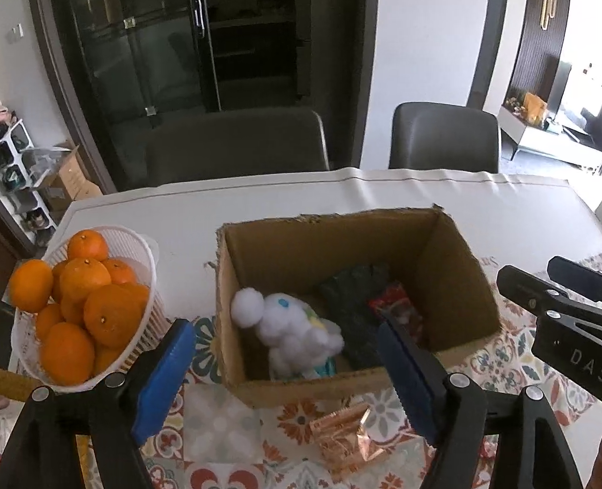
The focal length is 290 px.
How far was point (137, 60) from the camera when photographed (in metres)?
0.989

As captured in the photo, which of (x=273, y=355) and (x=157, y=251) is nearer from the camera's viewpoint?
(x=273, y=355)

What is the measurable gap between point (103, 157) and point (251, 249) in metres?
1.609

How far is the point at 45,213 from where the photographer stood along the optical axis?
1185 mm

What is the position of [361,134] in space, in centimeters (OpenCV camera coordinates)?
(32.0, -56.9, 139.3)

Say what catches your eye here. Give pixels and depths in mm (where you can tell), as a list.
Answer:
- white plush bunny (290, 332): 257 mm
- open cardboard box (458, 276): 262 mm
- copper foil packet (344, 439): 241 mm
- red snack packet (397, 309)

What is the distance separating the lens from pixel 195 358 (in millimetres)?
321

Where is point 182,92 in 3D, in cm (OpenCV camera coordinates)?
(-57.3, -75.0, 118.0)

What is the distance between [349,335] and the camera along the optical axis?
1.041 ft

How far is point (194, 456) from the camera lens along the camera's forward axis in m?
0.242

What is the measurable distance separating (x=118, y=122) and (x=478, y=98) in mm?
3175

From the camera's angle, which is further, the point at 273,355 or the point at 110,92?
the point at 110,92

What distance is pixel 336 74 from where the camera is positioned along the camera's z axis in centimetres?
133.5

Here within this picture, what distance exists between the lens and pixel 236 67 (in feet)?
8.388

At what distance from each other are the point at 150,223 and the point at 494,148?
2.823 feet

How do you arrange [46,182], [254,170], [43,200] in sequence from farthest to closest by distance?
[43,200] > [46,182] > [254,170]

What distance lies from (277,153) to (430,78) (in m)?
1.127

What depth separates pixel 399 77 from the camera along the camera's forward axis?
1.144 m
